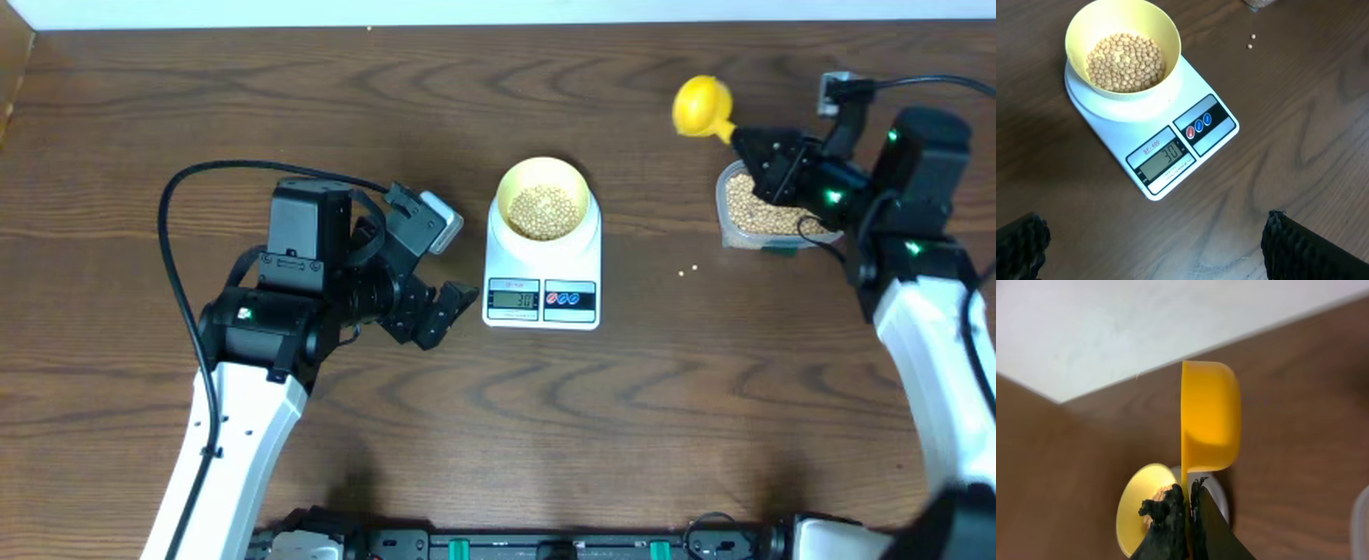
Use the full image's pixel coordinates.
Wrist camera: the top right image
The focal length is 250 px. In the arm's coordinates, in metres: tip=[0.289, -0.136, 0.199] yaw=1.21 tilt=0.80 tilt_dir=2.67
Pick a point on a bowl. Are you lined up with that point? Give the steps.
Bowl: pixel (1094, 19)
Going straight down, the gripper lands at: (1136, 228)
Offset right in the image ~ -0.057 m
Offset up in the image ~ 0.219 m
Image right, in the arm's axes = (cos(yaw), sin(yaw)) = (cos(1.21), sin(1.21)) = (0.353, 0.936)
Image up, in the arm's axes = (-sin(yaw), cos(yaw)) = (-0.936, 0.353)
Move = offset right * image right + offset up * image up = -0.057 * (0.353, 0.936) + 0.219 * (-0.936, 0.353) = (-0.225, 0.024) m
New position = tip + move = (0.289, -0.136) + (-0.225, 0.024) = (0.064, -0.112) m
Distance to move = sqrt((-0.225)**2 + 0.024**2) = 0.226 m
Lined up (within 0.02 m)? 0.226 >= 0.02, so no
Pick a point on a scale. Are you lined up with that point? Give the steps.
Scale: pixel (1102, 116)
Going straight down, the gripper lands at: (1136, 228)
Offset right in the image ~ -0.045 m
Offset up in the image ~ 0.122 m
Image right, in the arm's axes = (cos(yaw), sin(yaw)) = (cos(1.21), sin(1.21)) = (0.353, 0.936)
Image up, in the arm's axes = (-sin(yaw), cos(yaw)) = (-0.936, 0.353)
Move = offset right * image right + offset up * image up = -0.045 * (0.353, 0.936) + 0.122 * (-0.936, 0.353) = (-0.130, 0.001) m
New position = tip + move = (0.289, -0.136) + (-0.130, 0.001) = (0.159, -0.135) m
Distance to move = sqrt((-0.130)**2 + 0.001**2) = 0.130 m
Lined up (within 0.02 m)? 0.130 >= 0.02, so no
